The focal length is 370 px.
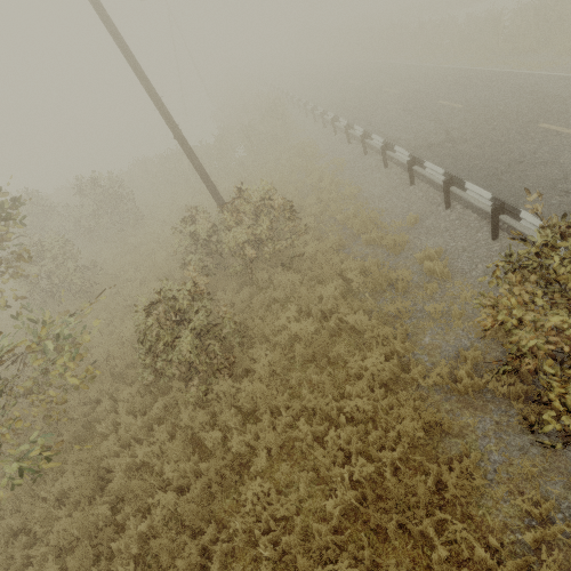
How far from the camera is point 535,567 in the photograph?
14.2 ft

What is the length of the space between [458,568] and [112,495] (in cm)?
579

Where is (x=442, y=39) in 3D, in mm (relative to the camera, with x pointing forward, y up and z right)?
(24723, 16609, 10539)

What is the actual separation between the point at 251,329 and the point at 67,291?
31.5 ft

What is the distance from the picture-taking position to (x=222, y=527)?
5.87 metres

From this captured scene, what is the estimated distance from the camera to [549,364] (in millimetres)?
4290

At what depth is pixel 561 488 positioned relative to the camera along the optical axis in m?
4.74

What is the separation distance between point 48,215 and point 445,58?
24800mm

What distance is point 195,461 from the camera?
673cm

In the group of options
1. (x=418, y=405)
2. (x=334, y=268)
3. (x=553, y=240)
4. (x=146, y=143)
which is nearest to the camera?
(x=553, y=240)

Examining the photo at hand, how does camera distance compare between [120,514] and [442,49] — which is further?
[442,49]

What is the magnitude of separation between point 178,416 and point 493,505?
5879mm

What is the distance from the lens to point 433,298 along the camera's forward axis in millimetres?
7859

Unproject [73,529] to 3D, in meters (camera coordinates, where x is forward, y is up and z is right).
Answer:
(6.15, -4.13, -3.60)

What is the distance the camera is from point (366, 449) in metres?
6.08

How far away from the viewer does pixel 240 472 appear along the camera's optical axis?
21.3 ft

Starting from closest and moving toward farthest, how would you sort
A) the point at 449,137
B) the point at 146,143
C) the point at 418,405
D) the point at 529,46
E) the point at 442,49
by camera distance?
the point at 418,405 → the point at 449,137 → the point at 529,46 → the point at 442,49 → the point at 146,143

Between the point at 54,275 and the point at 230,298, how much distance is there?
7242mm

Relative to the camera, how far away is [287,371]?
7895mm

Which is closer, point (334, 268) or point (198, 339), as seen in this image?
point (198, 339)

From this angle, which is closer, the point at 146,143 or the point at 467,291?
the point at 467,291
